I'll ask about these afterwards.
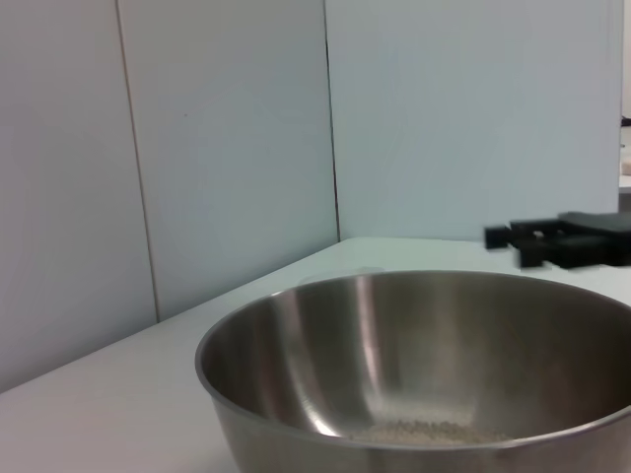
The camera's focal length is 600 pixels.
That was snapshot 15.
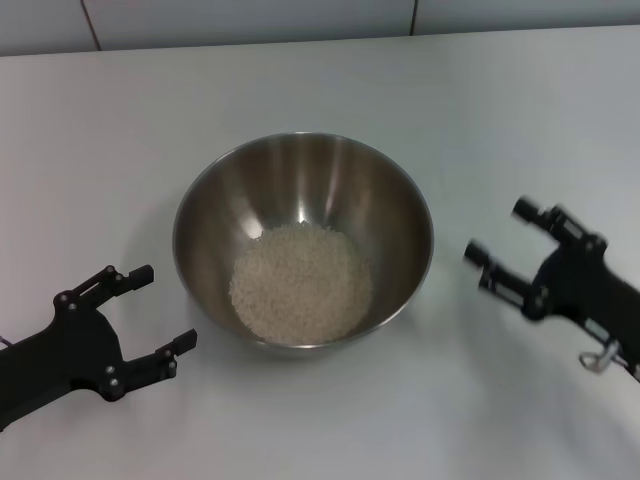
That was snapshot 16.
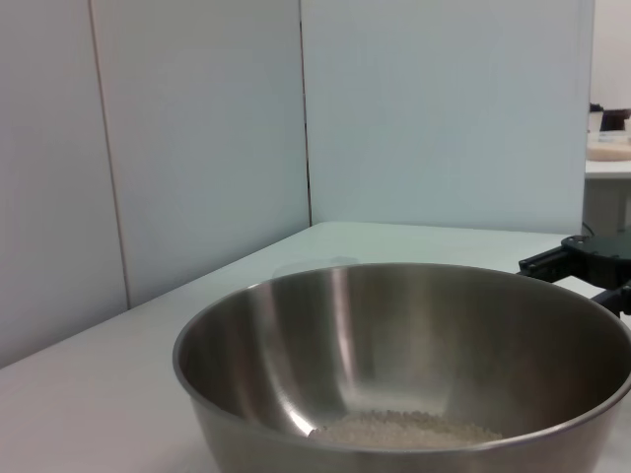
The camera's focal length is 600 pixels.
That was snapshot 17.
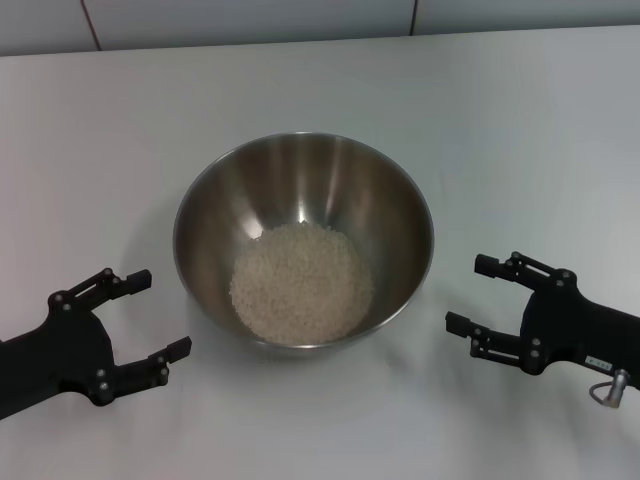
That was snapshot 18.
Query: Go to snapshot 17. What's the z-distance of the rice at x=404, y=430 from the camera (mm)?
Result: 368
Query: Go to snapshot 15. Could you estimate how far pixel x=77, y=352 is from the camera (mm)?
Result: 555
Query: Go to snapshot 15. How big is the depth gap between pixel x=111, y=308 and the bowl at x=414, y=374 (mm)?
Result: 188
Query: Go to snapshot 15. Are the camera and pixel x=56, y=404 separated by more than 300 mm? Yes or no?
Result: yes
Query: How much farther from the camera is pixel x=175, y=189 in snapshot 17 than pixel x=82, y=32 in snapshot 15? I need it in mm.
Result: 131
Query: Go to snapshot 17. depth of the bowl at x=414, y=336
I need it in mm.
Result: 399
